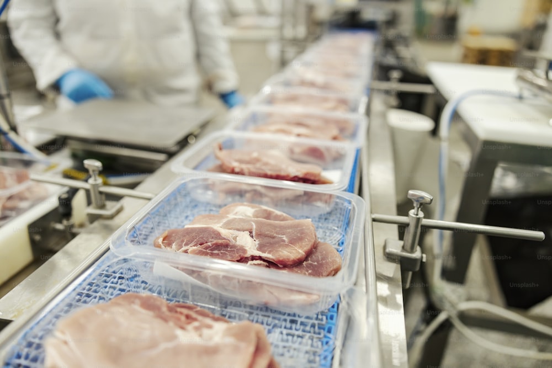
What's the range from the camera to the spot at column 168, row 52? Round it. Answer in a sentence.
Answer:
From the lens, the spot at column 168, row 52 is about 109 cm away.
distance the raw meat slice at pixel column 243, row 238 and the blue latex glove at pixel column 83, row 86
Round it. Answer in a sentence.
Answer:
The distance from the raw meat slice at pixel column 243, row 238 to the blue latex glove at pixel column 83, row 86 is 64 cm.
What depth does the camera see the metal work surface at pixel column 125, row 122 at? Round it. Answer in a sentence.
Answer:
From the lens, the metal work surface at pixel column 125, row 122 is about 75 cm away.
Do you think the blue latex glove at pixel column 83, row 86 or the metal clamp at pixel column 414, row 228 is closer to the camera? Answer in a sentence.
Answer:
Of the blue latex glove at pixel column 83, row 86 and the metal clamp at pixel column 414, row 228, the camera is closer to the metal clamp.
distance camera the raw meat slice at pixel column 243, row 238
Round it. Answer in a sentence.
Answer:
The camera sees the raw meat slice at pixel column 243, row 238 at a depth of 45 cm.
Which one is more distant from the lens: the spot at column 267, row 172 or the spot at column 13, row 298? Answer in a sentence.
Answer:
Of the spot at column 267, row 172 and the spot at column 13, row 298, the camera is farther from the spot at column 267, row 172.
